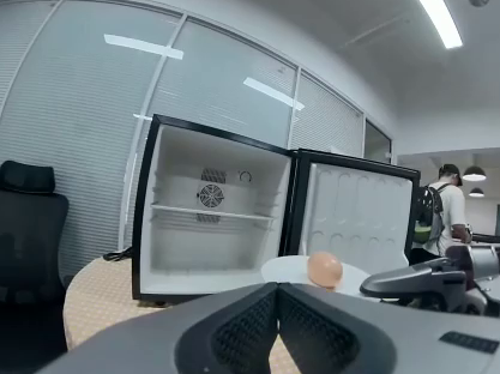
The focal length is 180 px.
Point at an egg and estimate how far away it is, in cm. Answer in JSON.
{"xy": [325, 270], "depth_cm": 20.3}
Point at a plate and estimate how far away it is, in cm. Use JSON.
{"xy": [287, 271], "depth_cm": 23.0}
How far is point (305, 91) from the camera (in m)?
1.591
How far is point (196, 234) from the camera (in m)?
0.623
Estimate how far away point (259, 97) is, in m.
1.348
